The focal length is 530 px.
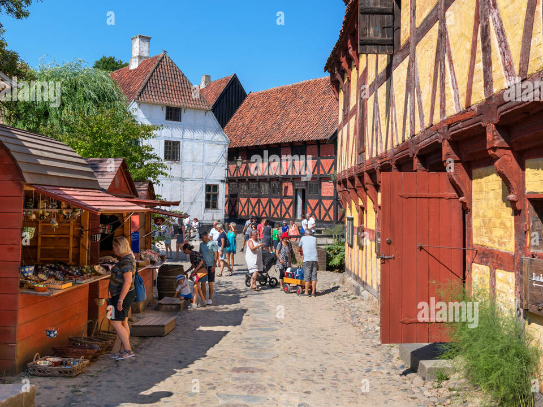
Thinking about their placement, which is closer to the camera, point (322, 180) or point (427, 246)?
point (427, 246)

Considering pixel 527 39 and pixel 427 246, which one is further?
pixel 427 246

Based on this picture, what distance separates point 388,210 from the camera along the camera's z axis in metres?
6.47

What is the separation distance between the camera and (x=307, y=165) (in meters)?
28.5

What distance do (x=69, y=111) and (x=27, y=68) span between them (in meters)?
2.14

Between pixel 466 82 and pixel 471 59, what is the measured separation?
11.5 inches

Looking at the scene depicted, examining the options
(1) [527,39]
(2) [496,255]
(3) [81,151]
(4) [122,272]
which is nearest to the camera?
(1) [527,39]

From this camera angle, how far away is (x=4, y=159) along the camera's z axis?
645cm

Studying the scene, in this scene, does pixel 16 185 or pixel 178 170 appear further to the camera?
pixel 178 170

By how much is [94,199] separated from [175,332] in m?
3.24

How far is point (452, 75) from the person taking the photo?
6.38 metres

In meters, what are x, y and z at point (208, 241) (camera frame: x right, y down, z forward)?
(-1.41, 0.85, 11.99)

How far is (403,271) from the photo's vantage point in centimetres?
646

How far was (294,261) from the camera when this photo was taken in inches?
754

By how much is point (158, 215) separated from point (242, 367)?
7135mm

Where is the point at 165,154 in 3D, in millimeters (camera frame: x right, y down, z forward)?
(-6312, -2921, 31472)

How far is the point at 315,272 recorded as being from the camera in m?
14.0

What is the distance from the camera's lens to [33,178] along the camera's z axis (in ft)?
21.5

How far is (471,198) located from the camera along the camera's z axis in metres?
6.51

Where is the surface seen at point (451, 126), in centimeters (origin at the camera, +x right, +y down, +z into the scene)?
(214, -91, 620)

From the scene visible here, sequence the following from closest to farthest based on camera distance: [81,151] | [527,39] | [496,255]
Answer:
[527,39], [496,255], [81,151]

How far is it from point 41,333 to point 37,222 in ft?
6.75

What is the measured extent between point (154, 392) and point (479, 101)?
478 cm
